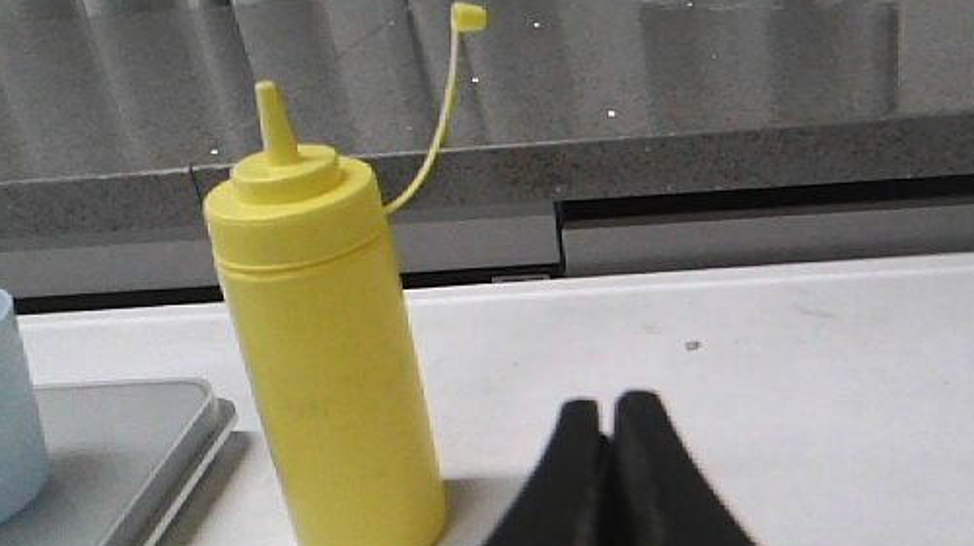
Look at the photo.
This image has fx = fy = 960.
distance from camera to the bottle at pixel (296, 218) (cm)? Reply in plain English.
32.7 centimetres from the camera.
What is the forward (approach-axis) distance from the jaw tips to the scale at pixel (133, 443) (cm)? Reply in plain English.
27.2 centimetres from the fingertips.
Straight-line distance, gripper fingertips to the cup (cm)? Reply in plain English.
Around 37.0 centimetres, I'd say.
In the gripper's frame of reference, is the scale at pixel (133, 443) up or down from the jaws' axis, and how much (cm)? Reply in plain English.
In gripper coordinates, the vertical correction needed to align with the scale at pixel (133, 443) is 18.3 centimetres down.
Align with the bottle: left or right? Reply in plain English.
Left, I think.
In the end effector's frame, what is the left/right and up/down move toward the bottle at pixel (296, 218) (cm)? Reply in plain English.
Move the gripper 11.1 centimetres to the left and 4.8 centimetres down.
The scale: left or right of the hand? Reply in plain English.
Should be left.
